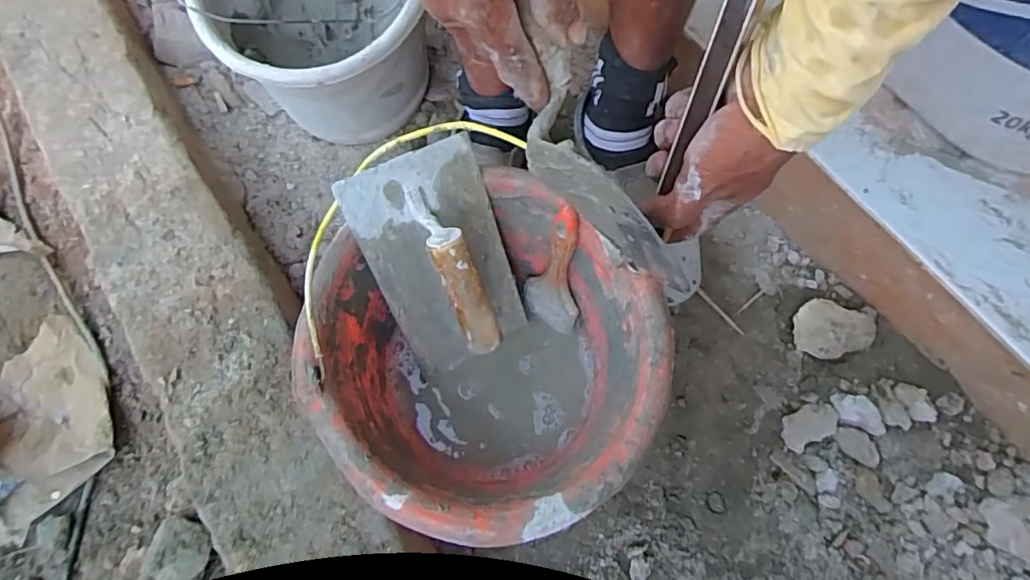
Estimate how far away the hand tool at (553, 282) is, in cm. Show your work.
Edges: (564, 204), (563, 333)
Real size parallel to the image plane: about 12.2 cm
Size in the image = sqrt((564 - 563)^2 + (333 - 204)^2) = 129 px
Focal length: about 550 px
Depth = focal length * real size / size in the image = 550 * 12.2 / 129 = 52.0 cm
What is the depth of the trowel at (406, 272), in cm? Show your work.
Edges: (399, 155), (481, 354)
Real size parallel to the image plane: about 18.4 cm
Size in the image = sqrt((481 - 399)^2 + (354 - 155)^2) = 215 px
Depth = focal length * real size / size in the image = 550 * 18.4 / 215 = 47.1 cm
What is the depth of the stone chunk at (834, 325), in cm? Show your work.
Edges: (792, 330), (876, 330)
Real size parallel to the image plane: about 8.9 cm
Size in the image = 876 - 792 = 84 px
Depth = focal length * real size / size in the image = 550 * 8.9 / 84 = 58.3 cm
